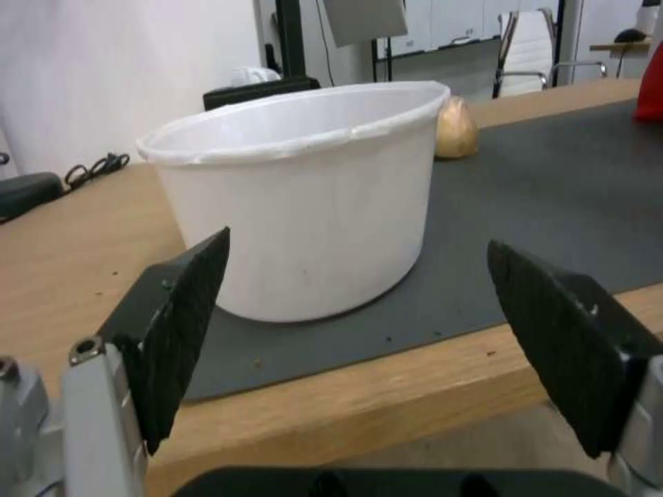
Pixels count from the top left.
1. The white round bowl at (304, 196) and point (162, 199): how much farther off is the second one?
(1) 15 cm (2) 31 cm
2
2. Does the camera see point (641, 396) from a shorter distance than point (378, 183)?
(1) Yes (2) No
1
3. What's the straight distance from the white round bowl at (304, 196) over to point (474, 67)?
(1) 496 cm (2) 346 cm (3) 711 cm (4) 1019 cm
2
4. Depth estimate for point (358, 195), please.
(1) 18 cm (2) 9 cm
1
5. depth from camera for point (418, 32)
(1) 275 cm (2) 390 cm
1
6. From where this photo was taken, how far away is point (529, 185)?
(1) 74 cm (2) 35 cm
2
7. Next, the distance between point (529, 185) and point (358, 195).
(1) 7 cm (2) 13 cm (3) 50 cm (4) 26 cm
4
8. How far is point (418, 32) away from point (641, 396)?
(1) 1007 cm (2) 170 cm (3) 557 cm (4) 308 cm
4
